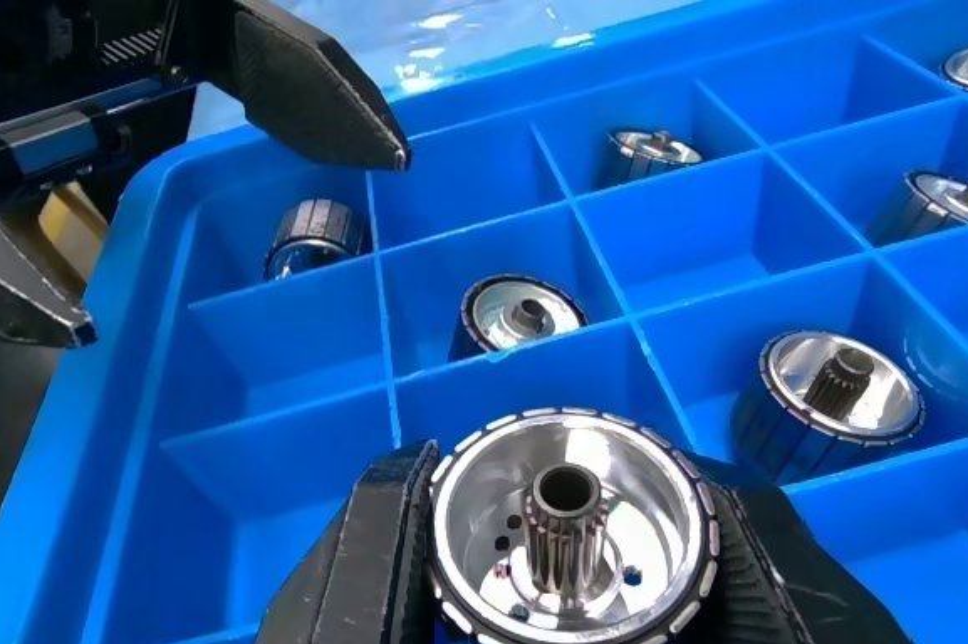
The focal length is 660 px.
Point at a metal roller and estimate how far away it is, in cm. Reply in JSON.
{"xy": [576, 532], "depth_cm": 7.6}
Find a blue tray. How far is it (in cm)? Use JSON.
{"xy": [200, 443], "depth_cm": 14.0}
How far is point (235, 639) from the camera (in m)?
0.103
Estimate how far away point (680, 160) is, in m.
0.192
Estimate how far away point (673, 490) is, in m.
0.084
